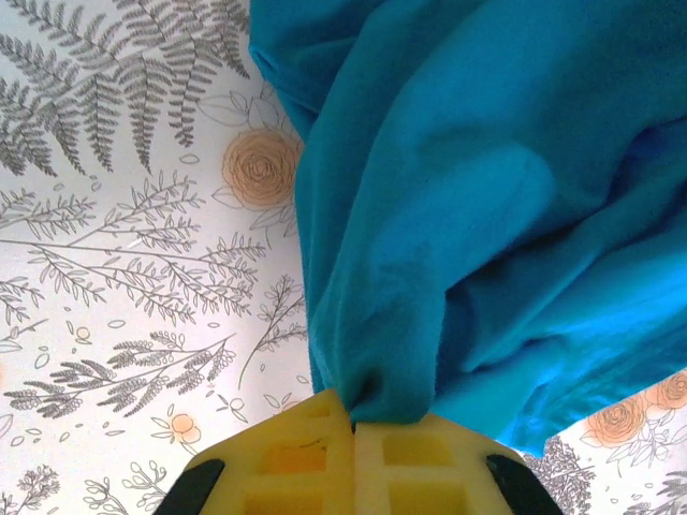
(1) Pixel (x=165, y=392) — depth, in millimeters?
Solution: I'd estimate 214 mm.
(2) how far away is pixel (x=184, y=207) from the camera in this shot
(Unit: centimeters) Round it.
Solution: Pixel (x=184, y=207) sits about 21 cm away.
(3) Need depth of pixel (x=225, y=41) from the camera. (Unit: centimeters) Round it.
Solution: Its depth is about 20 cm.
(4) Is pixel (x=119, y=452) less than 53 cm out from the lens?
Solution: yes
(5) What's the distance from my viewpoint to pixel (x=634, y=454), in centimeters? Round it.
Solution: It's about 26 cm away.
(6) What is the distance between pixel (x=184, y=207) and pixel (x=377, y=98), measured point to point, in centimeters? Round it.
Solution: Approximately 11 cm.
